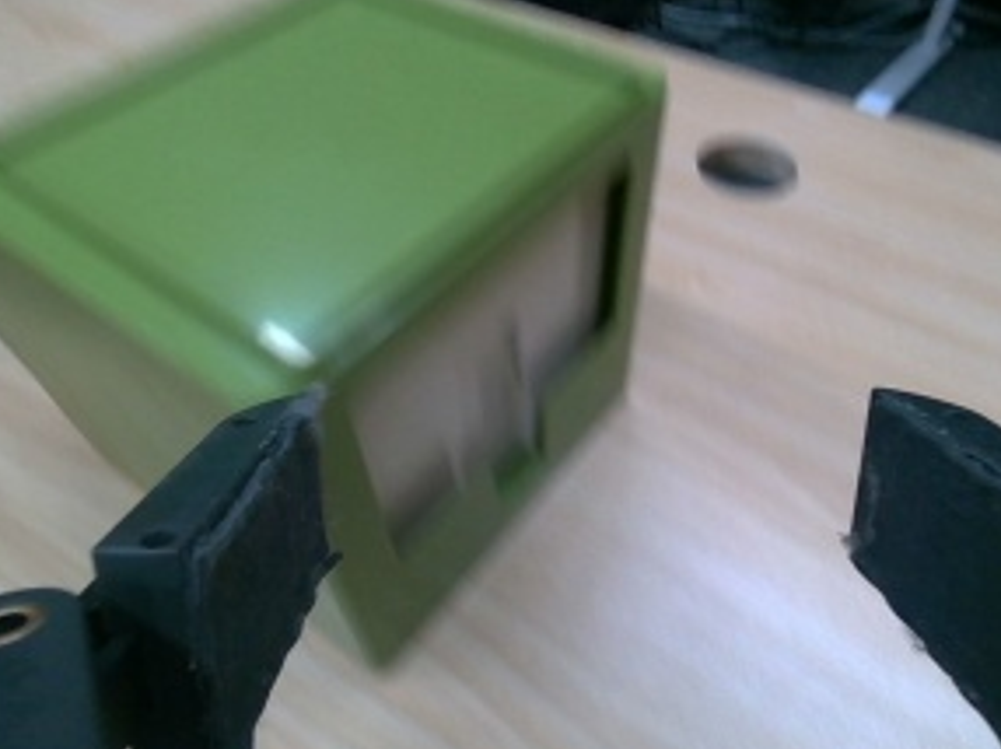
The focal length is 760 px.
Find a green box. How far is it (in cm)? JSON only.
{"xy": [330, 208], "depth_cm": 17.8}
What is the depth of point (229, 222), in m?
0.176
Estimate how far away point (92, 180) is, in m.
0.188
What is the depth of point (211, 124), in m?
0.203
